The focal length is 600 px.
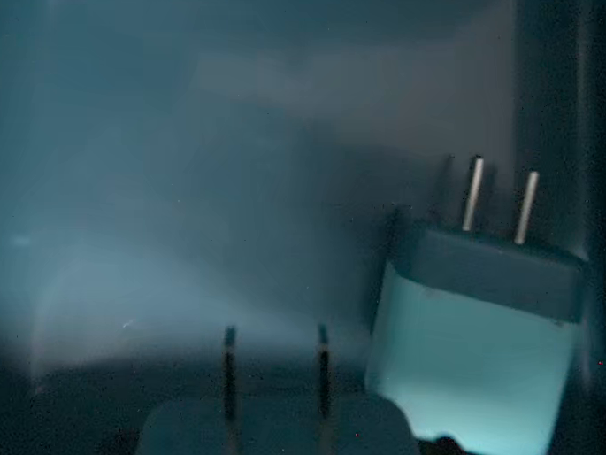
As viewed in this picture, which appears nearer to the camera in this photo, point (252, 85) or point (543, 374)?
point (543, 374)

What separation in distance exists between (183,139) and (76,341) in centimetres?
5.9

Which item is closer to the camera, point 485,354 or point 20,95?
point 485,354

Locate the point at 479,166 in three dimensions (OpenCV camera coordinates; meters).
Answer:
(0.047, -0.016, 0.159)

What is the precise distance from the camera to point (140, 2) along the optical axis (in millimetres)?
157

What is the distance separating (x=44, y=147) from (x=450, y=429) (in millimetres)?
123

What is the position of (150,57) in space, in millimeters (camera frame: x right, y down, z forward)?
(-42, -44, 159)

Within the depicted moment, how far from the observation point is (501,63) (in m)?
0.158

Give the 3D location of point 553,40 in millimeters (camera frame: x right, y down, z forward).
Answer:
(67, -48, 157)

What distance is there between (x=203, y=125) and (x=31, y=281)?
0.205 ft

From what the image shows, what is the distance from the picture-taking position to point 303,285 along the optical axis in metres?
0.165

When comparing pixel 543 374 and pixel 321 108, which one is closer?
pixel 543 374

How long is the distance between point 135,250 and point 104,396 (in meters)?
0.038

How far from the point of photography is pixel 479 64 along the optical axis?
158 millimetres

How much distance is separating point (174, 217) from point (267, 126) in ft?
0.113

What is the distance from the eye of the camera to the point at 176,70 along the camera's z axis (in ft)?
0.522

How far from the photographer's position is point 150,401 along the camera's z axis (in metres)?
0.170

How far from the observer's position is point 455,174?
161mm

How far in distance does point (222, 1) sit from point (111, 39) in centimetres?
3.2

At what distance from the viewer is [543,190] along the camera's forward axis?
16.1cm

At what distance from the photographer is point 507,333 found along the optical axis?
5.36 inches
